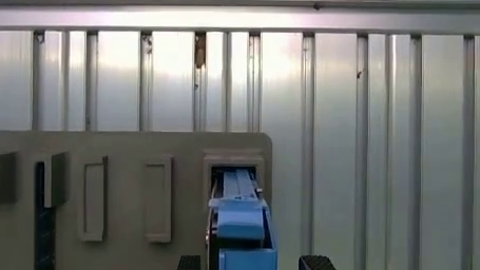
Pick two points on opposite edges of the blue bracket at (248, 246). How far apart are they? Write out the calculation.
True span ≈ 2.1 cm
Edge pixels: (220, 249), (276, 244)
Apparent span = √((276 - 220)² + (249 - 244)²) = 56 px
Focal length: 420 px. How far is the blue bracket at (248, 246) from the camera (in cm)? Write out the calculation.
Depth = focal length · true span / apparent span = 420 · 2.1 / 56 = 15.8 cm
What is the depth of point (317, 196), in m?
0.308
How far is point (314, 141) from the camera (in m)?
0.308
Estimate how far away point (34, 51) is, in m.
0.309
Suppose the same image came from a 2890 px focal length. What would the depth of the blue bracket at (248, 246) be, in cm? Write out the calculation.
Depth = focal length · true span / apparent span = 2890 · 2.1 / 56 = 108.4 cm
